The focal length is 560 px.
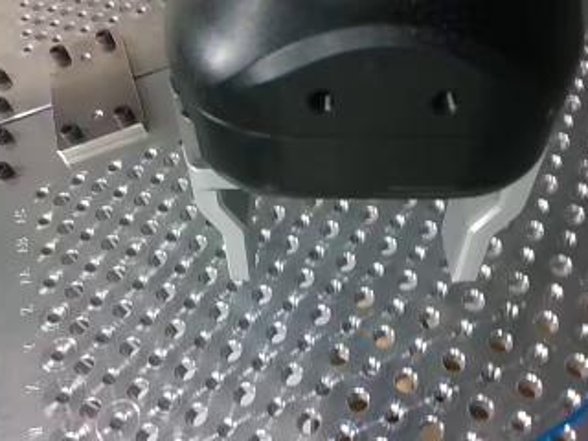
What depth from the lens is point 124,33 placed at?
1.253 ft

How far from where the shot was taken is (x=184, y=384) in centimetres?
22.6

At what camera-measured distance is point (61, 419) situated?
0.742 ft

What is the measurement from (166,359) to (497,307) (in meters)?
0.14

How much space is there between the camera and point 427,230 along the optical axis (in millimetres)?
251

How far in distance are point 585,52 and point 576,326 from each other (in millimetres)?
166

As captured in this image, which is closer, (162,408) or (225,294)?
(162,408)

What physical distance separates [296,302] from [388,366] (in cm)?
4.8

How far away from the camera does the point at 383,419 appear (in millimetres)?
204

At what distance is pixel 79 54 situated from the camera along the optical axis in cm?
36.6

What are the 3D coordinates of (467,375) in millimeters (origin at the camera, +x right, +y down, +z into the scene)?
(66, 59, 208)

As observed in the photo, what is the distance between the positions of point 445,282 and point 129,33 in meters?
0.27

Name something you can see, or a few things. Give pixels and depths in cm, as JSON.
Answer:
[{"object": "small metal bracket", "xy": [96, 111], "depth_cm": 32.8}]

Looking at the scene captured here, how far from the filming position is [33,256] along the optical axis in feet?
0.92

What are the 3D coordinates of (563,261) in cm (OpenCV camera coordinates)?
(11.2, 1.7, 22.9)

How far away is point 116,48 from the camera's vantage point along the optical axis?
1.191 feet

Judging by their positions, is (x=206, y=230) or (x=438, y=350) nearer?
(x=438, y=350)
